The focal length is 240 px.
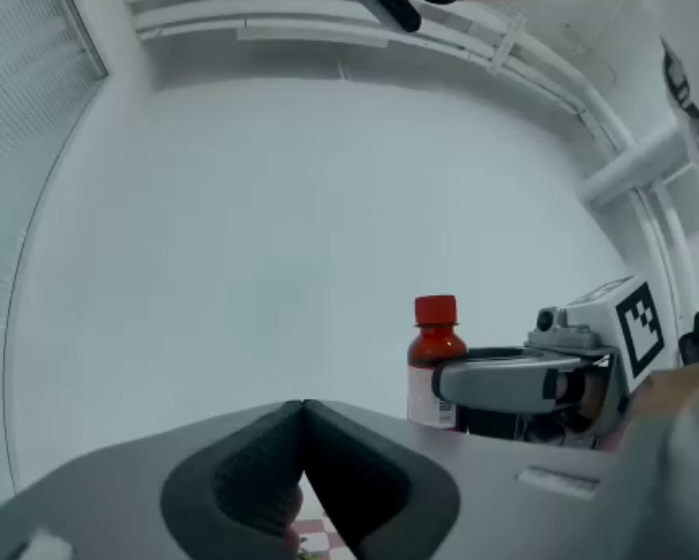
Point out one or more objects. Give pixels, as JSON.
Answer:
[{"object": "bottle", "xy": [435, 357]}]

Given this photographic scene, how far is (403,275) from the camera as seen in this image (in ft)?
2.695

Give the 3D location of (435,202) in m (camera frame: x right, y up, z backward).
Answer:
(0.338, 0.299, -0.927)

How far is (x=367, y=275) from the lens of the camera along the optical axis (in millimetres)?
795

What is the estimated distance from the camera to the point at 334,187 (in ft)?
2.786

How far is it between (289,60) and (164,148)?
80.6 cm

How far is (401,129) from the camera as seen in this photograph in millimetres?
995

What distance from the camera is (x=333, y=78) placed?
1013 millimetres

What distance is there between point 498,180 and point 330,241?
2.839 feet

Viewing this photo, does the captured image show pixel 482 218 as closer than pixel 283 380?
No

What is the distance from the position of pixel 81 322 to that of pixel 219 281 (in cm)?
54.5

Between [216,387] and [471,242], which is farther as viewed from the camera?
[471,242]

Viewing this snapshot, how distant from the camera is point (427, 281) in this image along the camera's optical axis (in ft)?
2.739

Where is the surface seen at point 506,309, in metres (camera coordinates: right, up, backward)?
(0.605, -0.109, -0.884)

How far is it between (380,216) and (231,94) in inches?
35.20

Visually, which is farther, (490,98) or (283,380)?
(490,98)

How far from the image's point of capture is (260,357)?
66.4cm

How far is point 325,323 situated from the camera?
72.9 centimetres
